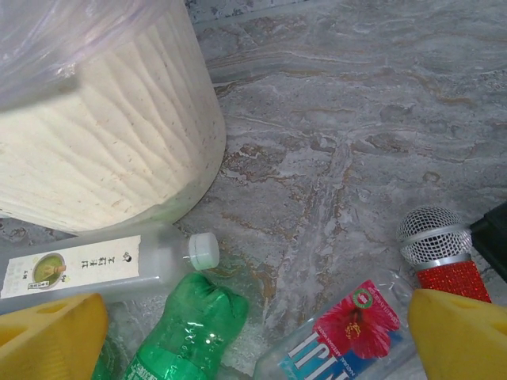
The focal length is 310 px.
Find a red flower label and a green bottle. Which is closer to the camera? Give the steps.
Red flower label: at (356, 324), depth ≈ 19.8 cm
Green bottle: at (203, 318), depth ≈ 21.8 cm
Compare the depths: 19.8 < 21.8
Closer to the camera: red flower label
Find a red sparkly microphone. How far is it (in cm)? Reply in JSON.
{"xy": [433, 237], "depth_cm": 21.5}
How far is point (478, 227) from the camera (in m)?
0.247
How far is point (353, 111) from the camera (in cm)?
32.6
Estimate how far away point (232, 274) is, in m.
0.281
